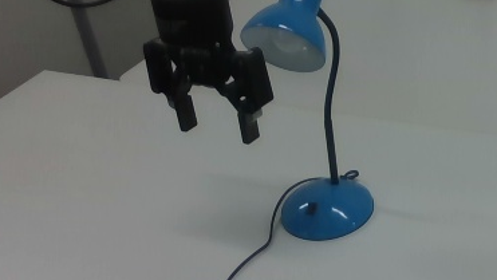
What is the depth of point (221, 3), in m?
0.806
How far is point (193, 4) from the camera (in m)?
0.784
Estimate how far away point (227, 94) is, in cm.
83.1
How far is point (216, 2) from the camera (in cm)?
79.8
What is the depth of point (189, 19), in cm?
79.0
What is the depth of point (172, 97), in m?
0.884
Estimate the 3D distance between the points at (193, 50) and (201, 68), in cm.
2.3
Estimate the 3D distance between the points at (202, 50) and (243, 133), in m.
0.095
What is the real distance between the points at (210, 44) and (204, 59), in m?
0.022
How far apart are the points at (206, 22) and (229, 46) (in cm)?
3.8
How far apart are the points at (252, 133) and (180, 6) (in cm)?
15.1
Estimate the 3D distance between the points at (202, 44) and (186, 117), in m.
0.124
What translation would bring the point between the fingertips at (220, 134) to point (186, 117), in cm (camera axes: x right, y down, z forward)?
-3.9, -2.0, 1.1
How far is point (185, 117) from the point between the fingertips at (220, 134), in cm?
4.6
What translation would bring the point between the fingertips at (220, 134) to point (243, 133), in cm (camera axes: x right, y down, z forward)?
3.1, 0.0, -3.7
